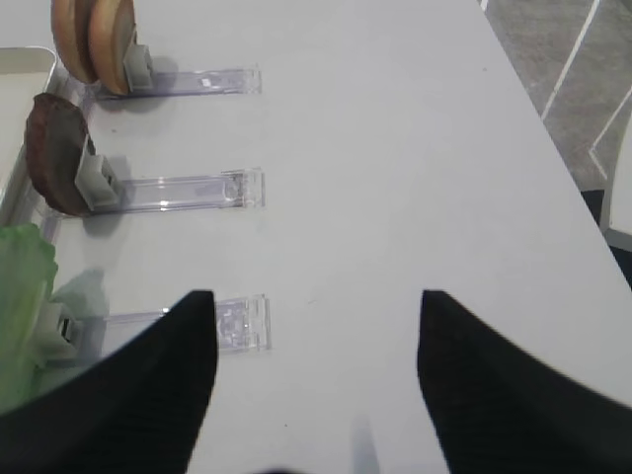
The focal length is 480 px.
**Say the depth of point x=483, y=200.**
38.2cm

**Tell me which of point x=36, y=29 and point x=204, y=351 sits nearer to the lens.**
point x=204, y=351

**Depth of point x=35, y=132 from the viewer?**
27.9cm

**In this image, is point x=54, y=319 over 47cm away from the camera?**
no

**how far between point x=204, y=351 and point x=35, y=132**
23.2cm

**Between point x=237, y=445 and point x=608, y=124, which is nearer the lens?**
point x=237, y=445

